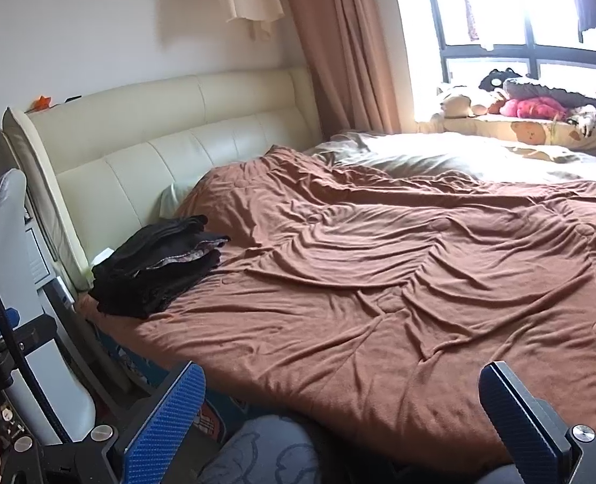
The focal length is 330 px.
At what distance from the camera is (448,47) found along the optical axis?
2128 mm

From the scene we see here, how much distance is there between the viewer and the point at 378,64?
168.2cm

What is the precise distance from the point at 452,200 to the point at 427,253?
11.14 inches

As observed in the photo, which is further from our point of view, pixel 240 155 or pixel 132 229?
pixel 240 155

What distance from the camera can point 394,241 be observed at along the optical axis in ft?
2.45

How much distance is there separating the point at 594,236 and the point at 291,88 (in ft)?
5.95

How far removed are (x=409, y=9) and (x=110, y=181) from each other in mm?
1870

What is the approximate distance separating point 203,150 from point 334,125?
34.80 inches

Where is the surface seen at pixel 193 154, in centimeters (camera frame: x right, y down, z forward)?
(-44.4, -37.2, 135.8)

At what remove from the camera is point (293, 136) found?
6.214 feet

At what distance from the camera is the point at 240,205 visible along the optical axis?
103.8 cm

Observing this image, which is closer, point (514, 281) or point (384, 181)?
point (514, 281)

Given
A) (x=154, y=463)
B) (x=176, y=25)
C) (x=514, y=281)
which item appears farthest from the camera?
(x=176, y=25)

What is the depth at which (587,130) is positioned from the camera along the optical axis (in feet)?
3.79

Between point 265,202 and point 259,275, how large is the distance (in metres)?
0.40

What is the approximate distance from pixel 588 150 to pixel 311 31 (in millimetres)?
1682

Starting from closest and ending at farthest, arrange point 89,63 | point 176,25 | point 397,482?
point 397,482, point 89,63, point 176,25

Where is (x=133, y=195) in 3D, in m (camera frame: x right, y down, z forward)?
(-0.600, -0.178, 1.126)

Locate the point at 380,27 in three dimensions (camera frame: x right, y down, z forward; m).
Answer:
(0.418, -1.251, 1.630)

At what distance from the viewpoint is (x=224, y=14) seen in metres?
1.44

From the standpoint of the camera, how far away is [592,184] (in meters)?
0.77

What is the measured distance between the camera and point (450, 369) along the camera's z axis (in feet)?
1.13

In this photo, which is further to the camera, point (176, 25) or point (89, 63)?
point (176, 25)
